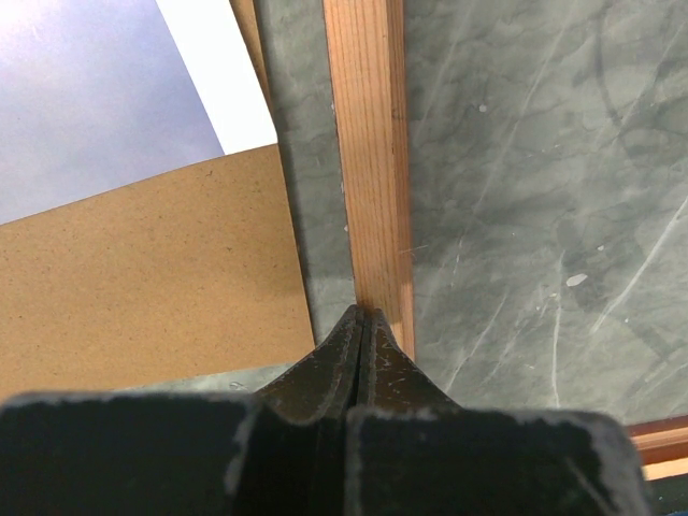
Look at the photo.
Looking at this photo, is the spot at pixel <92, 61> or the spot at pixel <470, 199> farther from where the picture was taken? Tell me briefly.

The spot at pixel <470, 199> is further.

Ranking the spot at pixel <103, 146> and the spot at pixel <630, 278> by distance from the camera, which comes out farther? Tell me briefly.

The spot at pixel <630, 278> is the more distant one.

Need depth of the spot at pixel <585, 364> from the camera. Tell me briefly.

It's 0.201 meters away.

How much distance separates the camera from the spot at pixel <423, 101>? Tell me briefly.

I'd say 0.135 meters.

From the spot at pixel <630, 278>, how far is the spot at pixel <92, 61>? Tell me briefly.

Somewhere around 0.194 meters.

Quick one: depth of the spot at pixel <366, 112>? Tell me briefly.

I'd say 0.118 meters.

